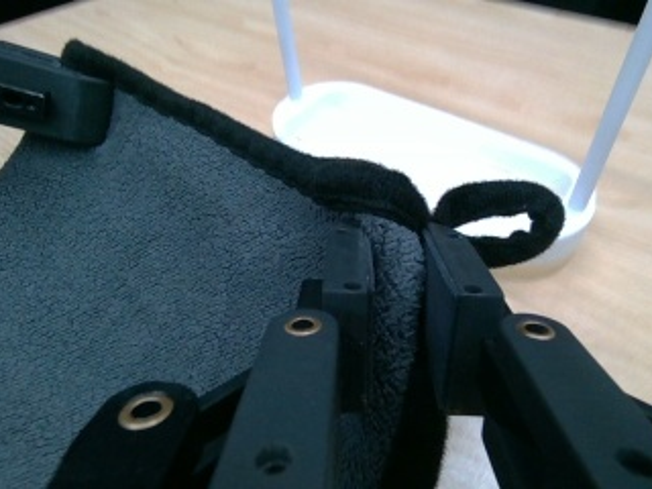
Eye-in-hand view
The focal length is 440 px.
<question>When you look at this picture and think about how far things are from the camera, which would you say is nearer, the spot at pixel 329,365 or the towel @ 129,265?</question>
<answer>spot at pixel 329,365</answer>
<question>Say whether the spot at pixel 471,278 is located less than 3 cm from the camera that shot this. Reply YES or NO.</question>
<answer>NO.</answer>
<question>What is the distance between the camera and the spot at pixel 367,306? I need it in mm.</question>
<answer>75</answer>
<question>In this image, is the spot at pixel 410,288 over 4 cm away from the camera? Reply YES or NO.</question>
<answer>YES.</answer>
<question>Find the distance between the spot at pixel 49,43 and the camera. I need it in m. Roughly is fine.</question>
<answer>0.40</answer>
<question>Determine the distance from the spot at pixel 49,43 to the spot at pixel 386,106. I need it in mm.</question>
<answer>324</answer>
